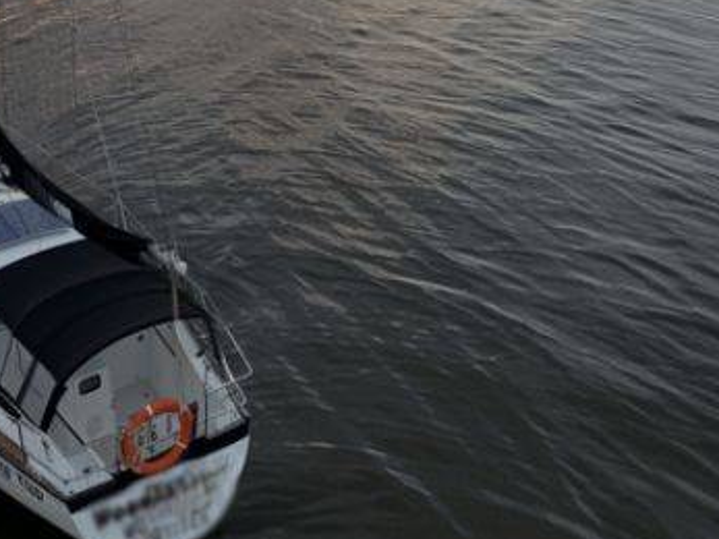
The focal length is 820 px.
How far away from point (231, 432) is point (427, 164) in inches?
602

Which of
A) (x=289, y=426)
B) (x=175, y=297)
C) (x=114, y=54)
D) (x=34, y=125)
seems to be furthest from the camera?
(x=114, y=54)

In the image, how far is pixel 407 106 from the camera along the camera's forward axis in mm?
30567

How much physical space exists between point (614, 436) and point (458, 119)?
15538 mm

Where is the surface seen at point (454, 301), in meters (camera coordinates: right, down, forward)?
(2.33, 0.80, 20.50)

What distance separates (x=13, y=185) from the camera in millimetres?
17862

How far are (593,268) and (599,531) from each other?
8724mm

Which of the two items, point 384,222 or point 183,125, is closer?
point 384,222

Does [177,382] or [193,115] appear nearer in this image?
[177,382]

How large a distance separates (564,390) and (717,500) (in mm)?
3692

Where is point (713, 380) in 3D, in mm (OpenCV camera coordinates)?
(7598, 2392, 18058)

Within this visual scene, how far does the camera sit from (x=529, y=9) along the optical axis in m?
39.3

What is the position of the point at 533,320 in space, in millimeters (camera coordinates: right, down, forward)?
(4131, 1218, 19884)

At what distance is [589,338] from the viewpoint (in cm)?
1933

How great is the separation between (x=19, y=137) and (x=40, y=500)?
18208mm

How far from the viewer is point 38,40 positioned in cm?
3475

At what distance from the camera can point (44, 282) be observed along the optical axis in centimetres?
1368

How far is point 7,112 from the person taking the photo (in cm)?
2932

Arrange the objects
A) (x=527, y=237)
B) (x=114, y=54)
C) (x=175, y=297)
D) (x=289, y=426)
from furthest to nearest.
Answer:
(x=114, y=54), (x=527, y=237), (x=289, y=426), (x=175, y=297)

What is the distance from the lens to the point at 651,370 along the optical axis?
18.4 metres

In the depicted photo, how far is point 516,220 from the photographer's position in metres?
23.8

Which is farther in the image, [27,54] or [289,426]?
[27,54]

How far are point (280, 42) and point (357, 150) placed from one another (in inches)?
429
